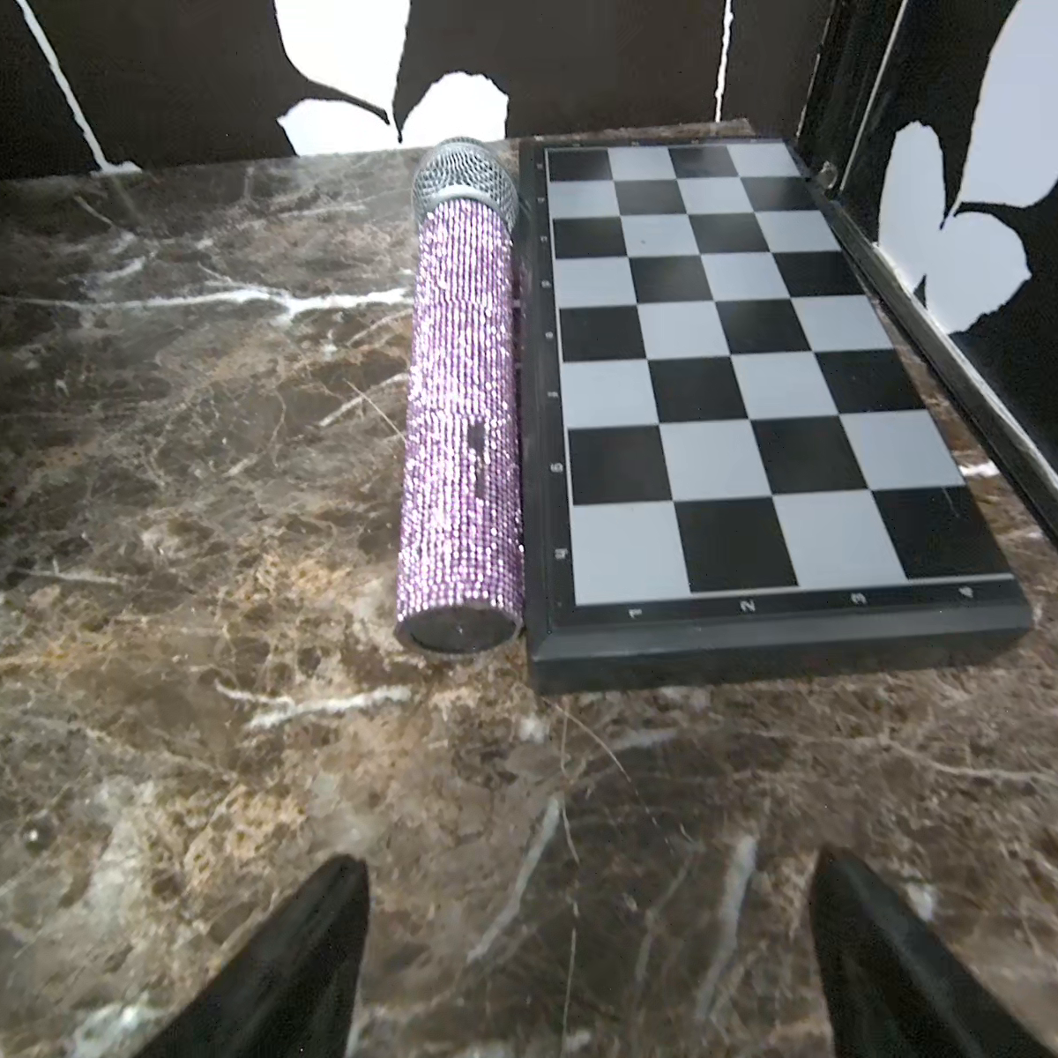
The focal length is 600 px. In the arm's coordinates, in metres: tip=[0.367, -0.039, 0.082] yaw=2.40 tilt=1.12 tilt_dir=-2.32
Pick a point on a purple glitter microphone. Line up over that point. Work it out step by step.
Purple glitter microphone: at (461, 504)
Spot straight below the gripper: (578, 935)
Offset right in the image ≈ -0.037 m
Offset up in the image ≈ 0.096 m
Image right, in the arm's axes = (cos(yaw), sin(yaw)) = (cos(2.40), sin(2.40)) = (-0.737, 0.675)
Image up, in the arm's axes = (-sin(yaw), cos(yaw)) = (-0.675, -0.737)
Move = offset right × image right + offset up × image up = -0.037 × (-0.737, 0.675) + 0.096 × (-0.675, -0.737) = (-0.038, -0.096) m
Goal = tip + move = (0.367, -0.039) + (-0.038, -0.096) = (0.329, -0.135) m
Distance to move = √((-0.038)² + (-0.096)²) = 0.103 m
Lined up before the move (within 0.02 m)? 0.103 ≥ 0.02, so no
